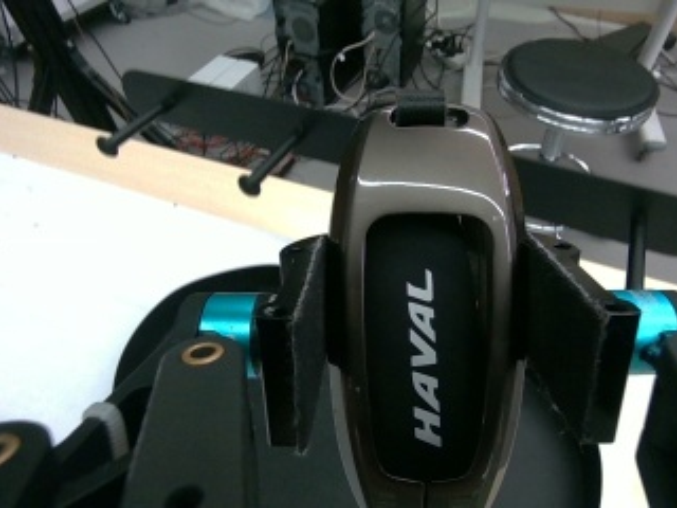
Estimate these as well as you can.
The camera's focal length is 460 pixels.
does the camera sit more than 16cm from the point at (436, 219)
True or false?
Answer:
False.
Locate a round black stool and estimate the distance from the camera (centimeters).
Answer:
(576, 87), 87.4cm
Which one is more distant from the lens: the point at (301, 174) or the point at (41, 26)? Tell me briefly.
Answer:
Farther: the point at (301, 174)
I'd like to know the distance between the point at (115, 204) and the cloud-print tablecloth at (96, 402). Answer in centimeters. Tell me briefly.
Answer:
This photo doesn't show any cloud-print tablecloth.
